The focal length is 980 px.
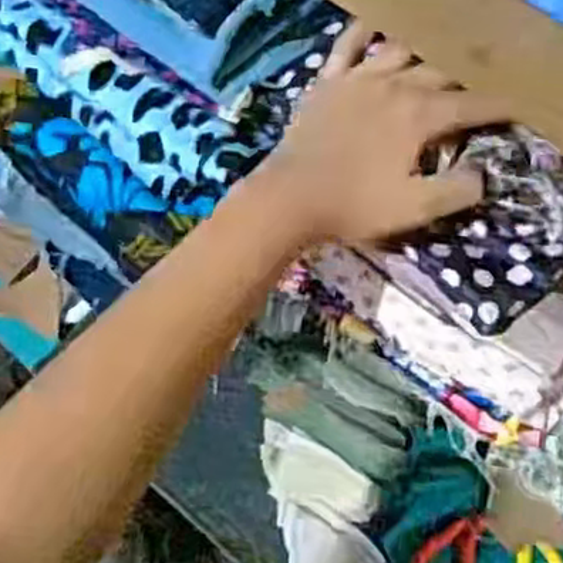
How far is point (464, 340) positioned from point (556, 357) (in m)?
0.047

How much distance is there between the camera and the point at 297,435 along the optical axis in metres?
0.779

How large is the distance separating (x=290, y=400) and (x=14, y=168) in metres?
0.313

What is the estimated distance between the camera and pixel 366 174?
1.478 feet

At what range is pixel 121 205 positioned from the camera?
53.6 centimetres

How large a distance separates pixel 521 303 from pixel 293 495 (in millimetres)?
346

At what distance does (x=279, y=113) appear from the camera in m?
0.507

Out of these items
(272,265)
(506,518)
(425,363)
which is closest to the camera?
(272,265)

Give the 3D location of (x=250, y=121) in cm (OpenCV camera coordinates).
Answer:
(-1.6, -8.5, 51.3)

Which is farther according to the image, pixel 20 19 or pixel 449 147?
pixel 20 19

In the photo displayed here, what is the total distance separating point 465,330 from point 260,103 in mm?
158

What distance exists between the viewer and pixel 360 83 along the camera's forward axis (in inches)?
18.32

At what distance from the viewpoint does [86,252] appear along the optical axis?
1.971ft

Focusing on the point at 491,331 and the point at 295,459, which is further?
the point at 295,459

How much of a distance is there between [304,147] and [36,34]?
0.575 feet

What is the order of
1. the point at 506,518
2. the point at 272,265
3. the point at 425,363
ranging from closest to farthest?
the point at 272,265 → the point at 425,363 → the point at 506,518

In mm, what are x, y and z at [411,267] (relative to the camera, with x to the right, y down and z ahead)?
(65, -7, 488)

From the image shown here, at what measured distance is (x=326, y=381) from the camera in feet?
2.584

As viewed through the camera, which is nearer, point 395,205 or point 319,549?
point 395,205

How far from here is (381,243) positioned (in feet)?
1.613

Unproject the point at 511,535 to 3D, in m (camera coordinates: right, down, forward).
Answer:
(0.168, 0.185, 0.733)

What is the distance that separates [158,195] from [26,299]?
37.2cm

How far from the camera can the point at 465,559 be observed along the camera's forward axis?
73.2 centimetres
